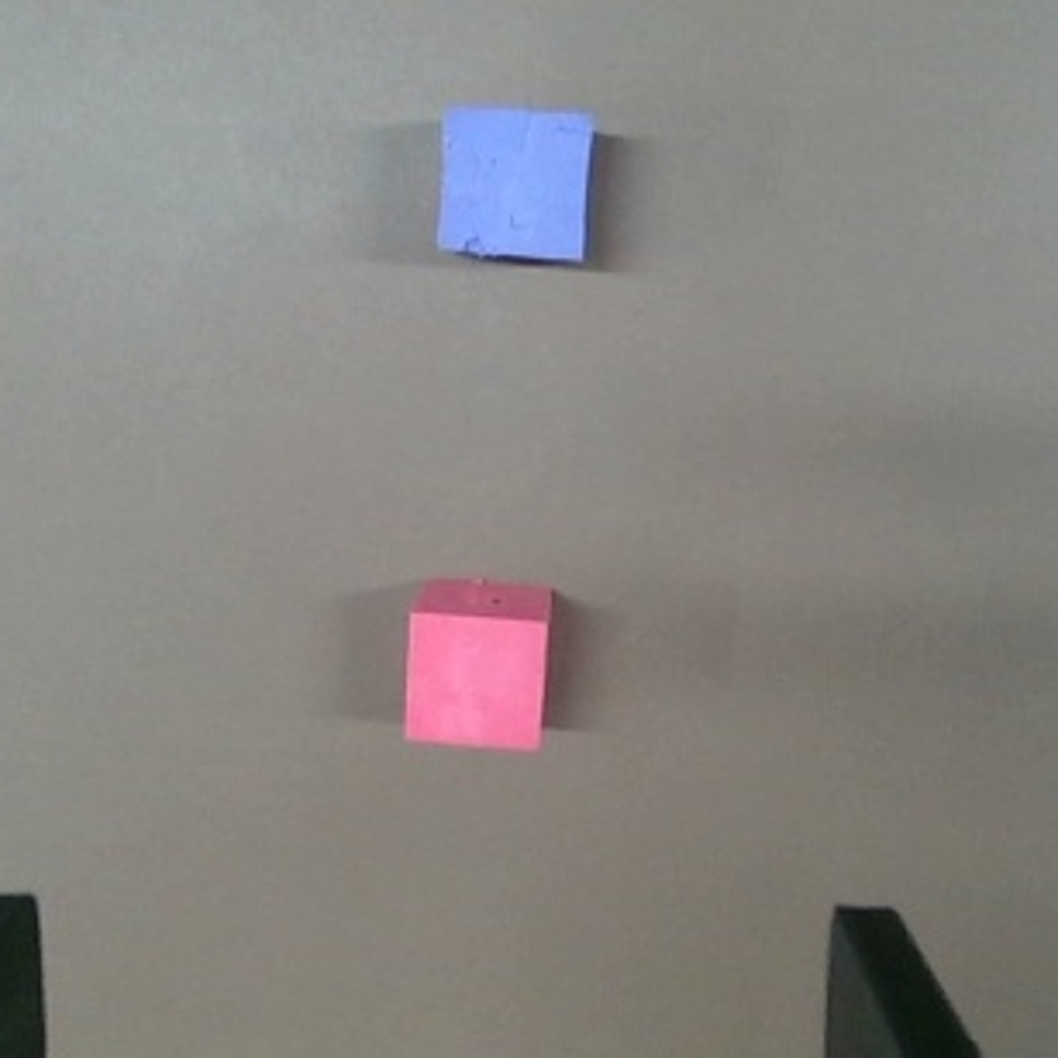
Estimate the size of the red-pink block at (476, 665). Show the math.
Physical size ≈ 7.3 cm
Opposite edges: (471, 746), (482, 585)
Size in the image = √((482 − 471)² + (746 − 585)²) = 161 px
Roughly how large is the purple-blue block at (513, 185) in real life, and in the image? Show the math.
Physical size ≈ 5.9 cm
Opposite edges: (510, 255), (518, 110)
Size in the image = √((518 − 510)² + (255 − 110)²) = 145 px
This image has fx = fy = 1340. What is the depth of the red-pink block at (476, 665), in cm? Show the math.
Depth = focal length × physical size / size in the image = 1340 × 7.3 / 161 = 60.8 cm
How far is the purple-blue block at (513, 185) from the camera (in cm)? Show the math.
Depth = focal length × physical size / size in the image = 1340 × 5.9 / 145 = 54.5 cm
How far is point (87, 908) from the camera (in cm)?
67.3
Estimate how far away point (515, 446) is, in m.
0.625
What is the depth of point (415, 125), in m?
0.604
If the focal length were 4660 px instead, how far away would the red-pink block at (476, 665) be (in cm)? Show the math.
Depth = focal length × physical size / size in the image = 4660 × 7.3 / 161 = 211.3 cm
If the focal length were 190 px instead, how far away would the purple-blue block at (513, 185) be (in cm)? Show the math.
Depth = focal length × physical size / size in the image = 190 × 5.9 / 145 = 7.7 cm
